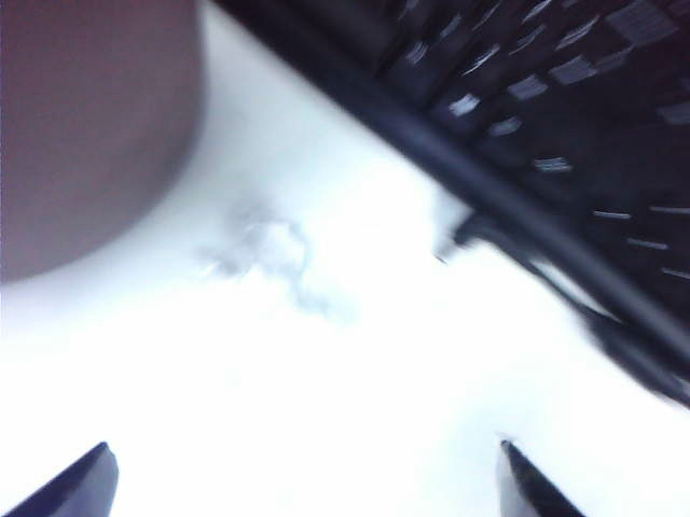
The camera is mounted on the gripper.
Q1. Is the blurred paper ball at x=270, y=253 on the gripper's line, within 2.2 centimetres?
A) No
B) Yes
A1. A) No

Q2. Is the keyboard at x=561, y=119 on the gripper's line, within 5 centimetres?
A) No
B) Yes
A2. A) No

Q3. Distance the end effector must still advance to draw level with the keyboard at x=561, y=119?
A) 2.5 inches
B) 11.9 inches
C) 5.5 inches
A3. C) 5.5 inches

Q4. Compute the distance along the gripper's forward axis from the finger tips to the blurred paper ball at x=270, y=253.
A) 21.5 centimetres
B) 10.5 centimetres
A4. B) 10.5 centimetres

